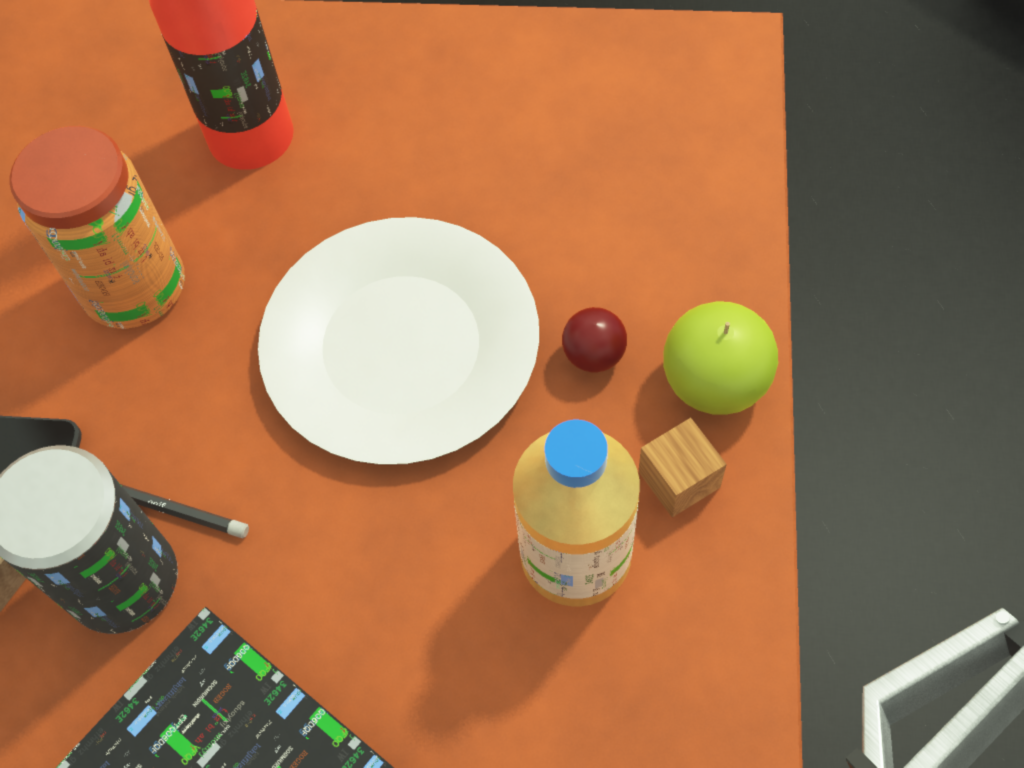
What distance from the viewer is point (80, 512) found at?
631 mm

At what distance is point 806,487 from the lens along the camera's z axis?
159.7 cm

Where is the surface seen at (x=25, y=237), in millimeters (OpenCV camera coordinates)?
(-326, -98, 856)

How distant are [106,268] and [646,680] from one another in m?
0.393

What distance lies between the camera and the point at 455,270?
81.9 centimetres

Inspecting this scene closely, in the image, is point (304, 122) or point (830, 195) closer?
point (304, 122)

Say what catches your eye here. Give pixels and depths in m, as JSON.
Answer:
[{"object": "plate", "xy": [398, 340], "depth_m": 0.803}, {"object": "pencil", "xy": [188, 513], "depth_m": 0.751}]

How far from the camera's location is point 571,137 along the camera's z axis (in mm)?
874

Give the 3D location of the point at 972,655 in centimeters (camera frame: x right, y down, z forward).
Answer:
(16.0, 9.4, 44.3)

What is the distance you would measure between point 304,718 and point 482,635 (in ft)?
0.352

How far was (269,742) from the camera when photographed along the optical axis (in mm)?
682

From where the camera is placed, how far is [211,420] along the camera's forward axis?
0.788m

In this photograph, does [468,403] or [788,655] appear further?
[468,403]

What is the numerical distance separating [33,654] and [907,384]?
4.022ft

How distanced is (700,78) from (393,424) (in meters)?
0.335

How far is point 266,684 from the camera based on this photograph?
2.283 feet

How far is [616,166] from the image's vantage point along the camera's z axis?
0.861 metres

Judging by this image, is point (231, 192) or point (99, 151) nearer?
point (99, 151)
